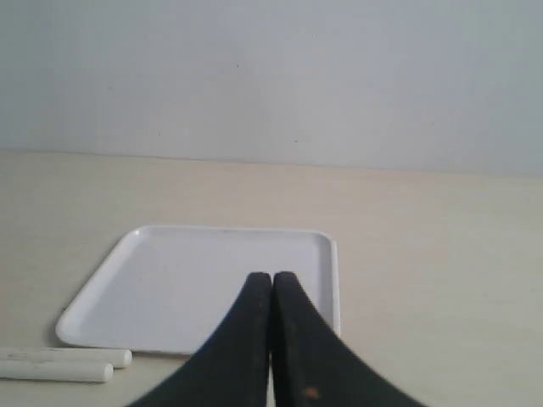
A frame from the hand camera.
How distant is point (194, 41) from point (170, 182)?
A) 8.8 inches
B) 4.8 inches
A) 8.8 inches
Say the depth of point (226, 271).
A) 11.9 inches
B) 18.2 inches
B) 18.2 inches
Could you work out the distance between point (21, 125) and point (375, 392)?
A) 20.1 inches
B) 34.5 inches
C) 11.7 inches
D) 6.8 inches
B) 34.5 inches
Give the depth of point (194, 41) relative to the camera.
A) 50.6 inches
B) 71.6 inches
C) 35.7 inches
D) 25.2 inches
D) 25.2 inches
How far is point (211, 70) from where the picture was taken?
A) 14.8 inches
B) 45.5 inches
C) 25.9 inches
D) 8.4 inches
C) 25.9 inches
